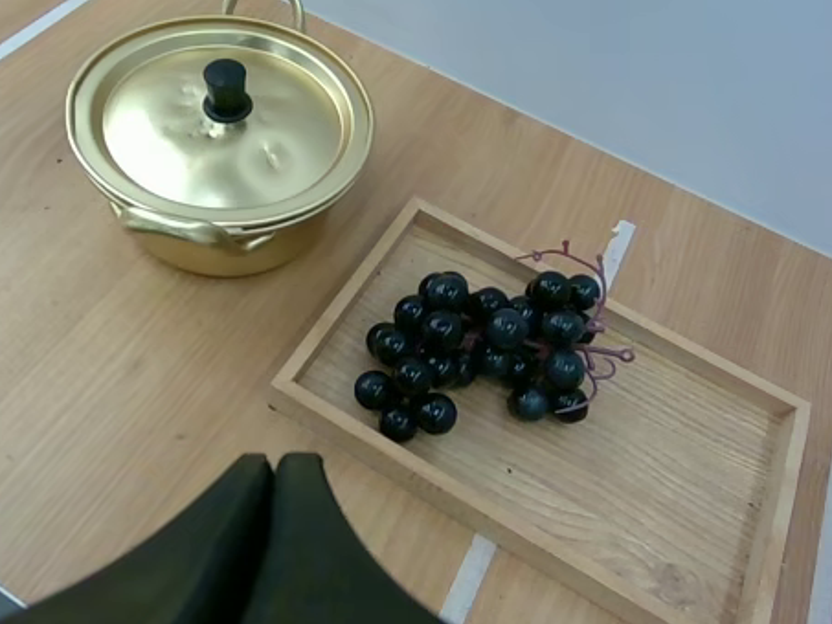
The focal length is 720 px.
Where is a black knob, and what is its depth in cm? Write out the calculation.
Position in the image: (226, 87)
Endpoints: (226, 59), (226, 123)
Apparent size = 123 - 59 = 64 px
True size: about 3.3 cm
Depth = focal length * true size / apparent size = 720 * 3.3 / 64 = 37.1 cm
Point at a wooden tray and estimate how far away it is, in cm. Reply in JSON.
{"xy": [684, 507], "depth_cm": 37.1}
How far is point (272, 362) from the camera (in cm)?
39.7
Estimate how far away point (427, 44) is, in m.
0.546
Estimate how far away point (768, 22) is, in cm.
41.4
